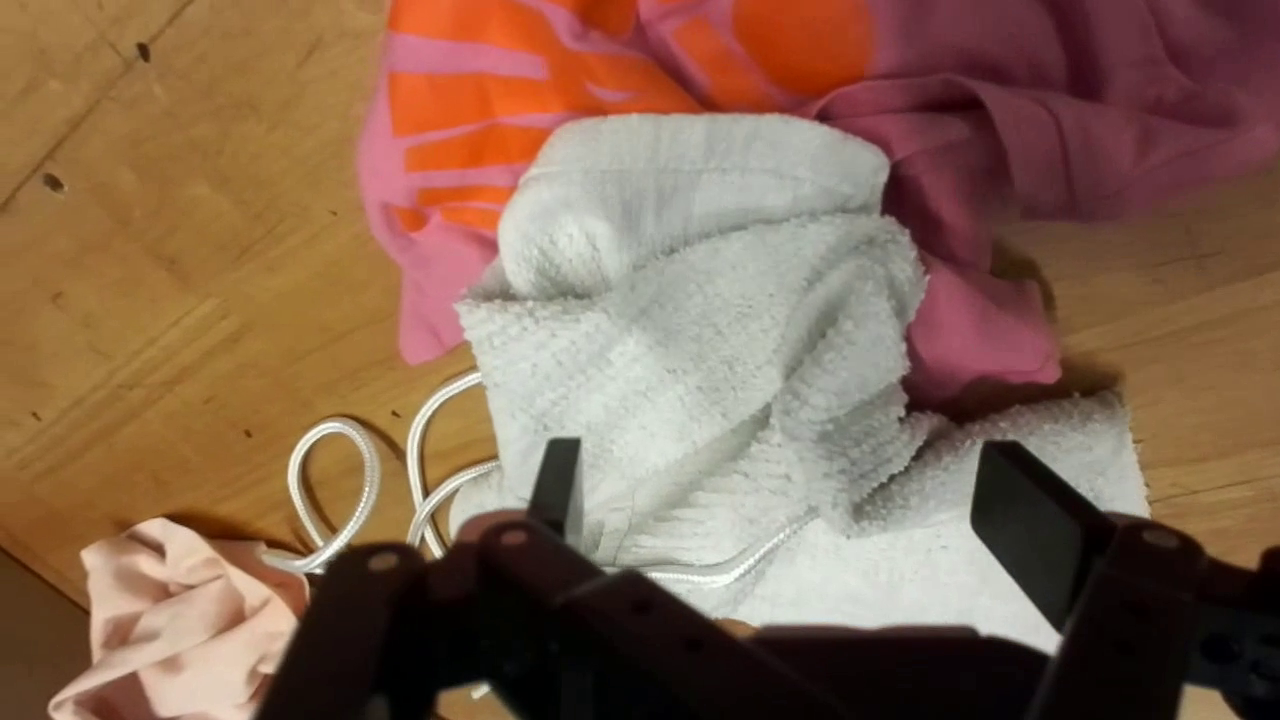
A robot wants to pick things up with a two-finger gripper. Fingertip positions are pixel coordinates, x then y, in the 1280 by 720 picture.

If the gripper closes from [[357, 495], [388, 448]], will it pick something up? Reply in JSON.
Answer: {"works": true}

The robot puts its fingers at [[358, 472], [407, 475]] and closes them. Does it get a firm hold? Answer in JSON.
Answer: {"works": true}

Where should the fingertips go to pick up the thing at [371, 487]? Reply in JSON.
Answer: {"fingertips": [[345, 479], [411, 474]]}

